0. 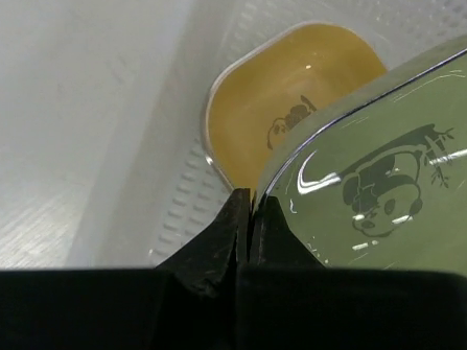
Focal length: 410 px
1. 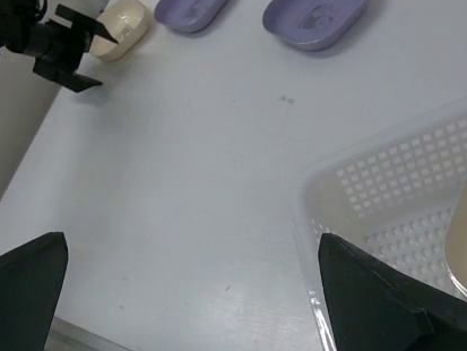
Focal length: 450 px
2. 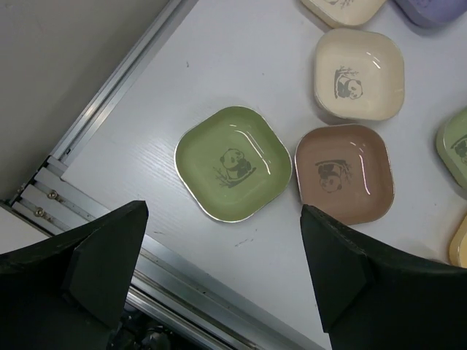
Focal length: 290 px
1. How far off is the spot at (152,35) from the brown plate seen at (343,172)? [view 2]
approx. 0.366 m
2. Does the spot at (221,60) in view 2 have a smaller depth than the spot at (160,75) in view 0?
no
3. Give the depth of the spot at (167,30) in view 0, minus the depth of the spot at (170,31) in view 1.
-0.543 m
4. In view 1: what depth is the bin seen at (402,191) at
approx. 0.456 m
